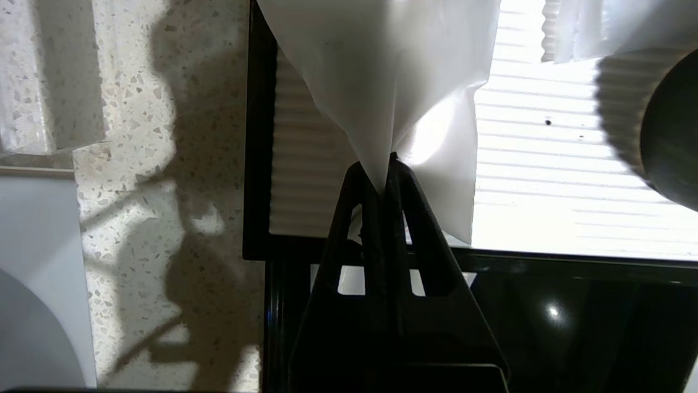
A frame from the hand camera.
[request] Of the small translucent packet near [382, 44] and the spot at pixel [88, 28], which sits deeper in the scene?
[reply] The spot at pixel [88, 28].
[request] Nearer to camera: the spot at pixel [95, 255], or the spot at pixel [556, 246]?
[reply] The spot at pixel [556, 246].
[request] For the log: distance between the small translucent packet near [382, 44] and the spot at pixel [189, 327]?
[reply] Approx. 190 mm.
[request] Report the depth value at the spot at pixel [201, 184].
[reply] Approx. 205 mm.
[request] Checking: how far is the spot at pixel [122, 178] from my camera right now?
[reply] Approx. 202 mm.
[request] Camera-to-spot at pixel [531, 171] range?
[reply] Approx. 145 mm.
